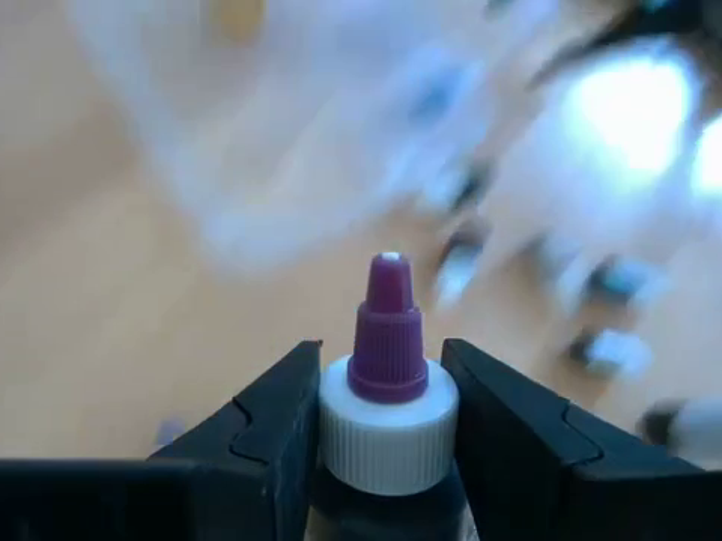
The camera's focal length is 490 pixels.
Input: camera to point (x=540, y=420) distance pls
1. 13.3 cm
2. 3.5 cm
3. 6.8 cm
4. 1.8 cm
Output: 3
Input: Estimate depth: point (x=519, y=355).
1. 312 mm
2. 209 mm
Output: 1
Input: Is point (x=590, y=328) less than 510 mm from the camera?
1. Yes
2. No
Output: 1
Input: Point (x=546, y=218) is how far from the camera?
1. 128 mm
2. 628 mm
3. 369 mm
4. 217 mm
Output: 3
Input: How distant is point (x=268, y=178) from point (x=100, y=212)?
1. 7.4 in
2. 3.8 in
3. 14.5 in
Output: 2
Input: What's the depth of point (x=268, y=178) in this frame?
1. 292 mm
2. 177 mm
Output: 1
